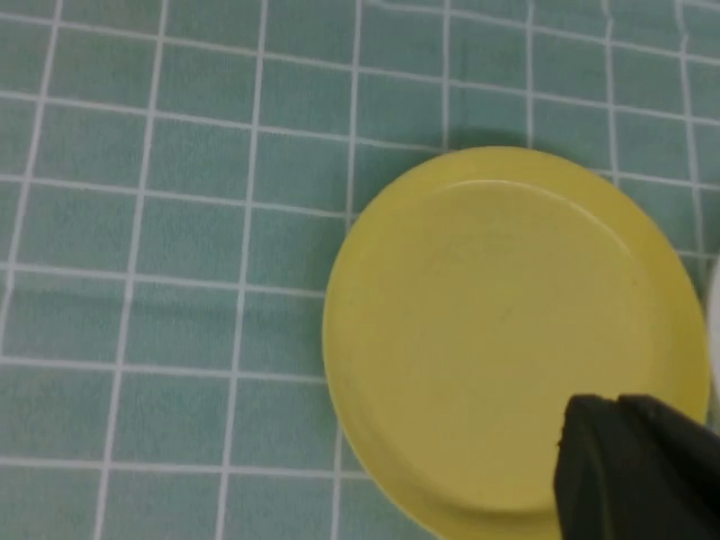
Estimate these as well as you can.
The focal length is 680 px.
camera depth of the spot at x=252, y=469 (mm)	303
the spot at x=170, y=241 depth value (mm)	319
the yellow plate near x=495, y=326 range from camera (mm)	338
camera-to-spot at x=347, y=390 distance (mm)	317
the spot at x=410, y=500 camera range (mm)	306
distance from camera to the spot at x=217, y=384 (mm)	308
